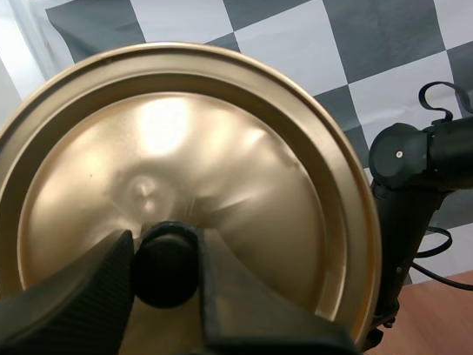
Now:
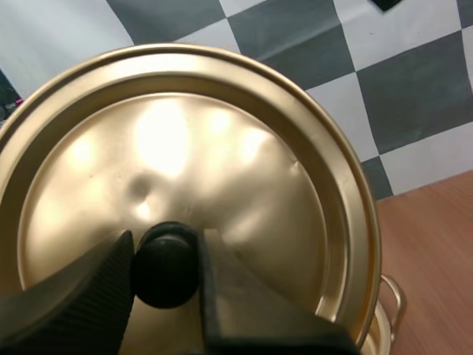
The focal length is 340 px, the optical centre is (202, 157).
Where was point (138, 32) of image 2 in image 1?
hidden
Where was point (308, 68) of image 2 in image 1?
hidden
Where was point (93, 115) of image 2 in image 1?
moved
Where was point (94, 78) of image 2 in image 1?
moved
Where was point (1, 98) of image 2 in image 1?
hidden
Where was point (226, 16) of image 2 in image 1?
hidden
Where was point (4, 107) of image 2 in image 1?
hidden
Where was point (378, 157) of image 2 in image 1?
hidden
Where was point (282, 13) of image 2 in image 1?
hidden
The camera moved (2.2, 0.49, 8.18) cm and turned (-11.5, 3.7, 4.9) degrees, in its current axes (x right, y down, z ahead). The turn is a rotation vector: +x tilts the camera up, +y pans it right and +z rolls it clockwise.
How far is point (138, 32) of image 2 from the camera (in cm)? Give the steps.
Match in image 1: hidden, so can't triangulate
Depth by eye ≈ 53.3 cm
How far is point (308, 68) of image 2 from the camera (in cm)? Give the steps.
Match in image 1: hidden, so can't triangulate
Depth by eye ≈ 54.3 cm
